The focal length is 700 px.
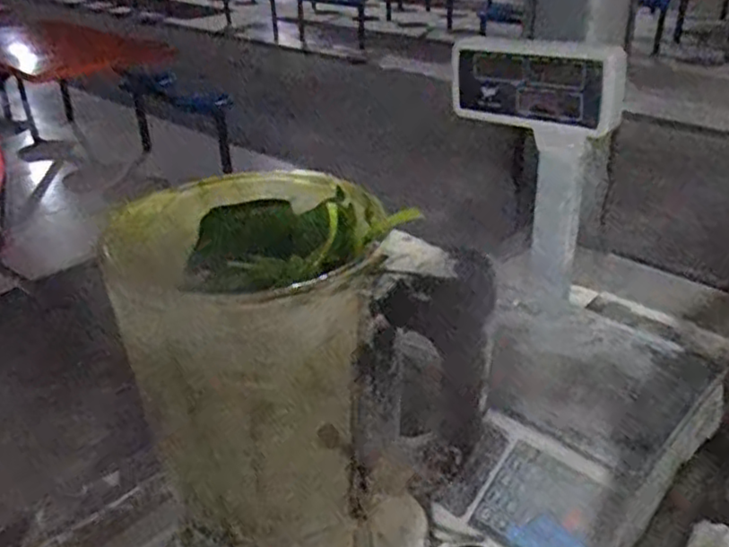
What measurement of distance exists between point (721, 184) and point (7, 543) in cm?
249.7

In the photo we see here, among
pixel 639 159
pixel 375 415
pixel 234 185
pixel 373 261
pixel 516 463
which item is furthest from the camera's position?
pixel 639 159

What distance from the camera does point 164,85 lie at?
2586mm

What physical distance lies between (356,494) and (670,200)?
8.010 feet

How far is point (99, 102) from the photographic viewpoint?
266.4 cm

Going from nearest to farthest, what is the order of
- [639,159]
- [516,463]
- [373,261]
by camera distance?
[373,261], [516,463], [639,159]

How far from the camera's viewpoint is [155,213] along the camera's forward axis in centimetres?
39.8

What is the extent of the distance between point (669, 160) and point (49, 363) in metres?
2.322

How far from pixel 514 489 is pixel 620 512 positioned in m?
0.099

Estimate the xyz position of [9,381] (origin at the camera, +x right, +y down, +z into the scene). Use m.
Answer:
(-0.304, 0.092, 0.595)

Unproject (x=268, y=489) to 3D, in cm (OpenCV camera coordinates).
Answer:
(-5.0, 11.3, 36.4)

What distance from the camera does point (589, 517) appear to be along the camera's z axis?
0.625 meters

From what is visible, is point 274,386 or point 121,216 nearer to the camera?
point 274,386

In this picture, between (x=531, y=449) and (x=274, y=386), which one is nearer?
(x=274, y=386)

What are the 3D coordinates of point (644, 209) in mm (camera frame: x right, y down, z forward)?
(1035, -237, 2575)

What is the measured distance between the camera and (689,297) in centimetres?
98.8

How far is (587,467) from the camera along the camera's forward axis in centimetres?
64.6

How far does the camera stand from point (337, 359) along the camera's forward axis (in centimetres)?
33.6

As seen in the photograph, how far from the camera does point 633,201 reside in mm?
2566

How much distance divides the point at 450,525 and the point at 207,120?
2405 millimetres

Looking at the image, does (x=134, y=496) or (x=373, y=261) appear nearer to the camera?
(x=373, y=261)

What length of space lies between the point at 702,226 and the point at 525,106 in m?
2.047

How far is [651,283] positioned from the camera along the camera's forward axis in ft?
3.331
